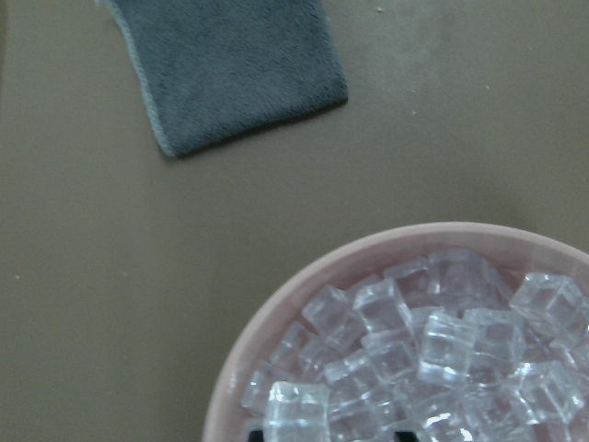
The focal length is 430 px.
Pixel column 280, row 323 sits 195 mm from the camera.
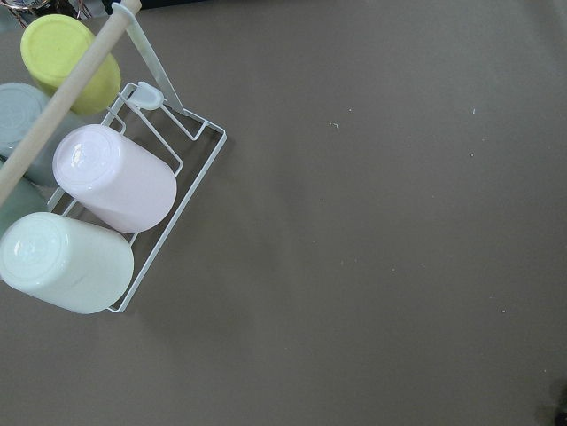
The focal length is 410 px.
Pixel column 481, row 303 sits 438 mm from the camera.
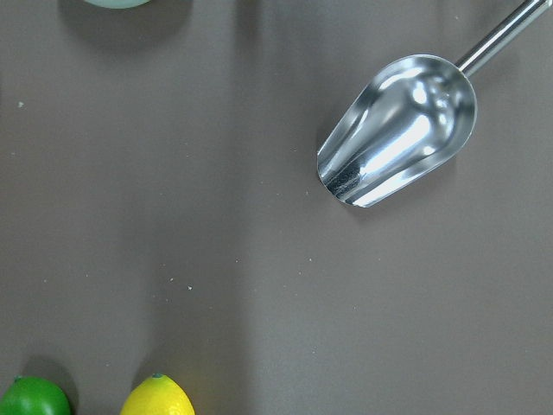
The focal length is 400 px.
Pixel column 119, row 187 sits 389 mm from the camera.
